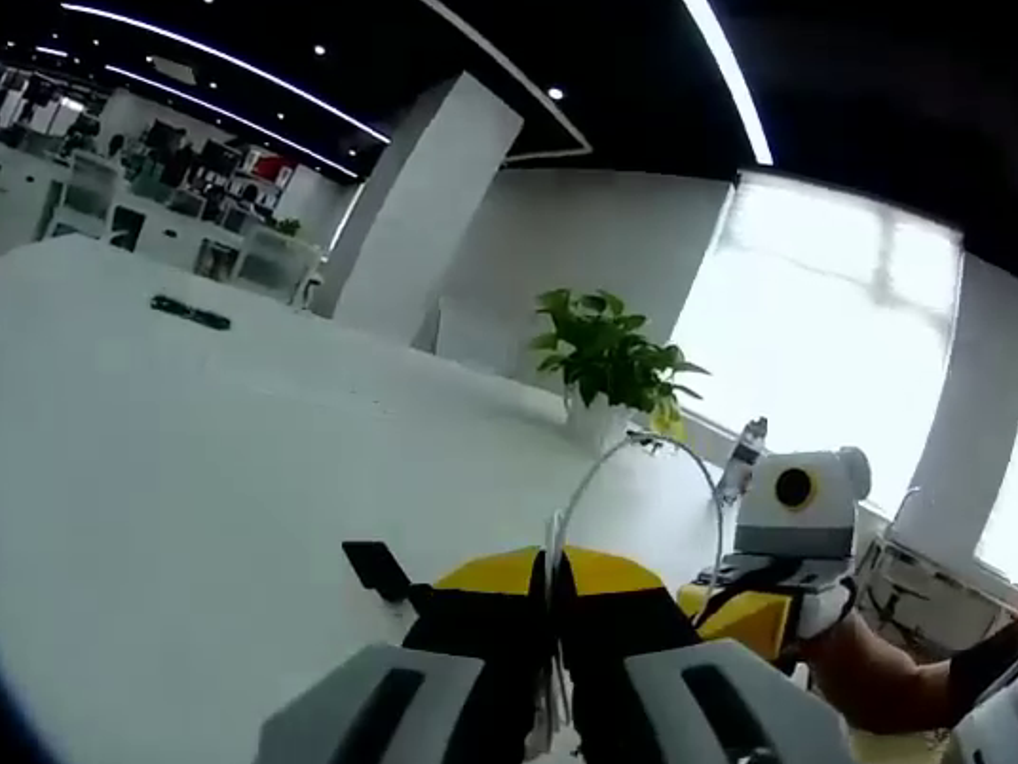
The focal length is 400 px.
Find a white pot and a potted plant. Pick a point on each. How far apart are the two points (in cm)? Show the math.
White pot: at (593, 426), depth ≈ 89.0 cm
Potted plant: at (620, 373), depth ≈ 85.8 cm
Offset across the image ≈ 13.1 cm
Depth offset = 89.0 - 85.8 = 3.2 cm
Total distance = sqrt(offset across the image^2 + depth offset^2) = sqrt(13.1^2 + 3.2^2) = 13.5 cm
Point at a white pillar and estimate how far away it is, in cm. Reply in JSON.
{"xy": [424, 189], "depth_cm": 257.3}
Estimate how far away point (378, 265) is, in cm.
257.0
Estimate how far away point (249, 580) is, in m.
0.152
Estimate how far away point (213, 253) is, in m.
1.600
